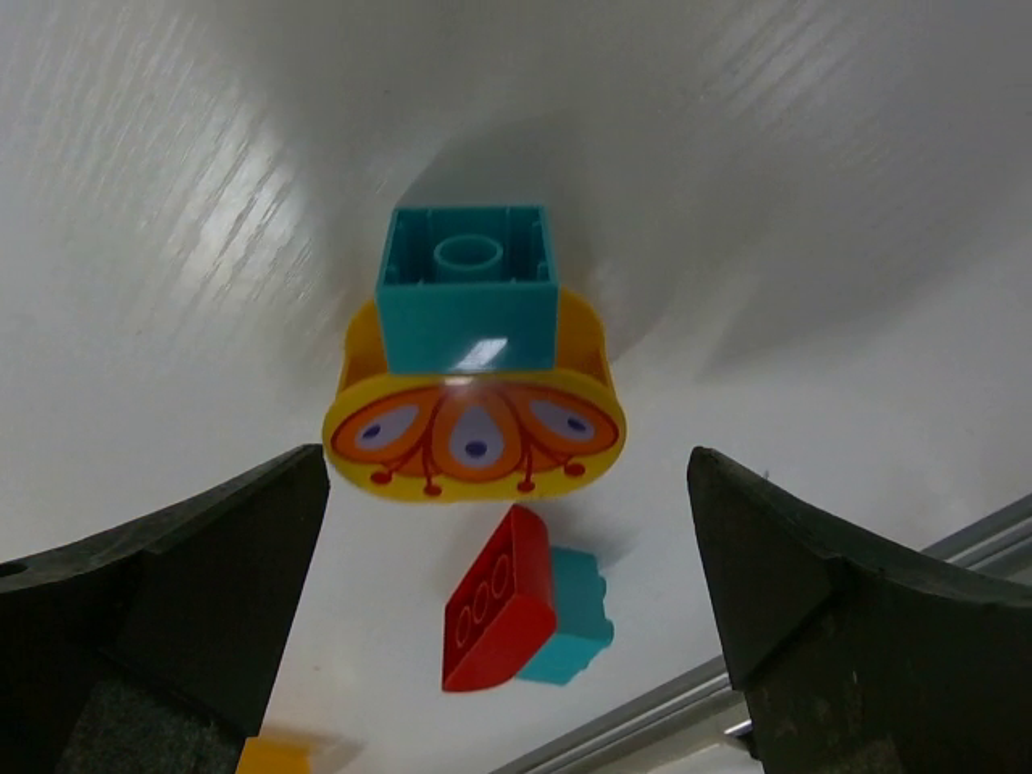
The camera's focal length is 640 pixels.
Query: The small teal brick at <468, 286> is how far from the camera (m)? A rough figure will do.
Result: approx. 0.11 m
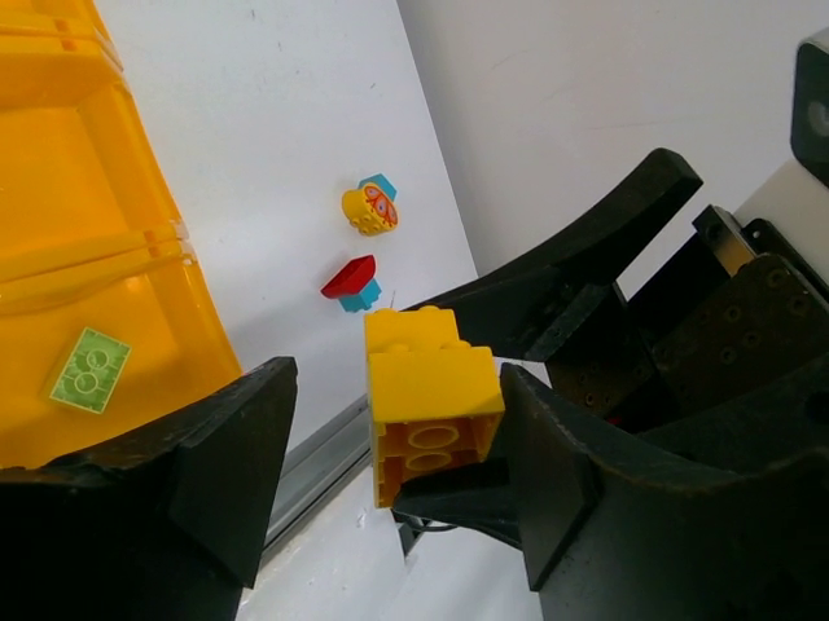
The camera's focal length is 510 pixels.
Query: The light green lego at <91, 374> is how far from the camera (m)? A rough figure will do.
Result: approx. 0.32 m
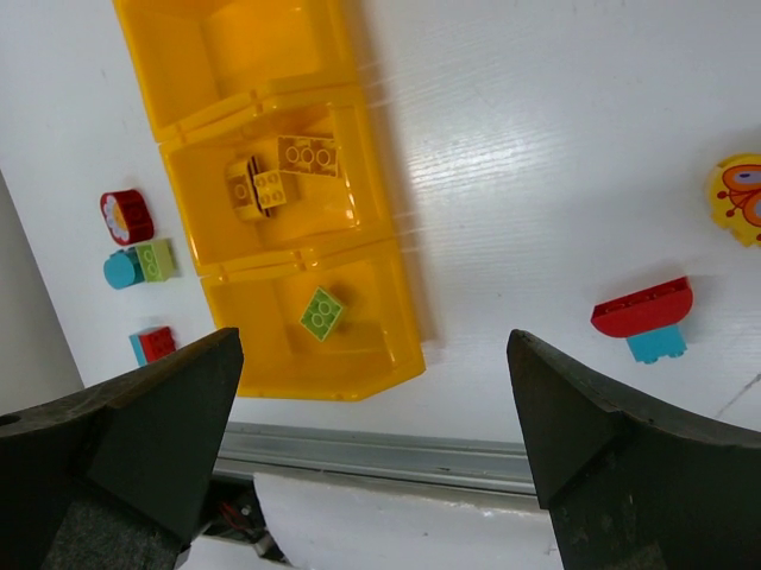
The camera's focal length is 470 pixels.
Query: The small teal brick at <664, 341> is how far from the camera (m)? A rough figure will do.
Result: approx. 0.30 m
